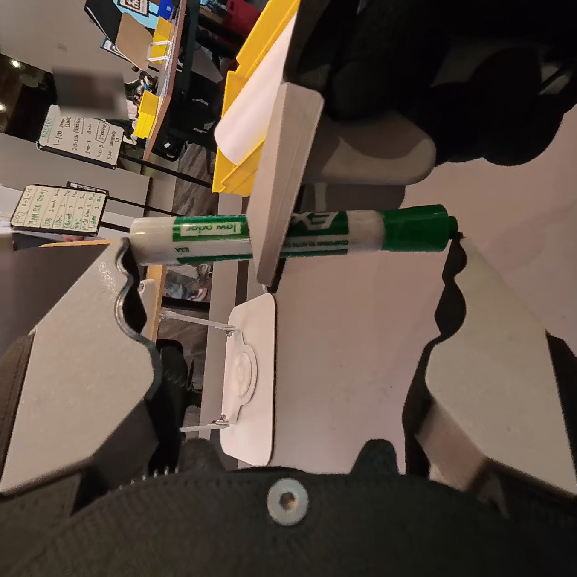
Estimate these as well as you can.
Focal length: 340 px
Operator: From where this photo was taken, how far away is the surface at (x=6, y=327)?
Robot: about 48.2cm
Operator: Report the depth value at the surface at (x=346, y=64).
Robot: about 10.4cm
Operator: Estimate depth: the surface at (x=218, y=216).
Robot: about 12.8cm
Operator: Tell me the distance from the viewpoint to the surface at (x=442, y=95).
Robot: about 12.3cm
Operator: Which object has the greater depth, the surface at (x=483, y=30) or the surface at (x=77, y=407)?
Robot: the surface at (x=483, y=30)
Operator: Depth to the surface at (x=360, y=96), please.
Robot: about 10.7cm
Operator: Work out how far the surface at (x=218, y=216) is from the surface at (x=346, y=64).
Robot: about 6.7cm
